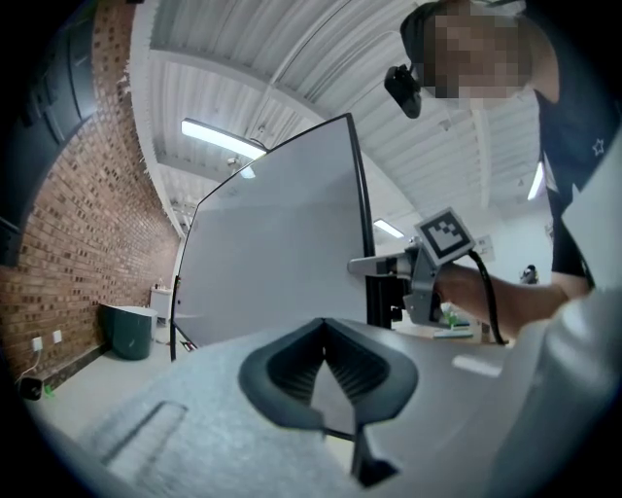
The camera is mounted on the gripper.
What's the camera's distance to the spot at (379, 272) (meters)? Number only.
0.18

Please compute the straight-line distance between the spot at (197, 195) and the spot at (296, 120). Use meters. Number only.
2.40

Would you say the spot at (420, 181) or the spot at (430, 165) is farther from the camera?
spot at (420, 181)

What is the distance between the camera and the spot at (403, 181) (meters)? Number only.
1.98

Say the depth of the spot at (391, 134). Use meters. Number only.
1.31

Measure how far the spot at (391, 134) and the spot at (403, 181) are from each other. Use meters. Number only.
0.88

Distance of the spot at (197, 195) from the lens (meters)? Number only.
2.35

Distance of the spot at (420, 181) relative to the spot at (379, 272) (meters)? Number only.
2.57

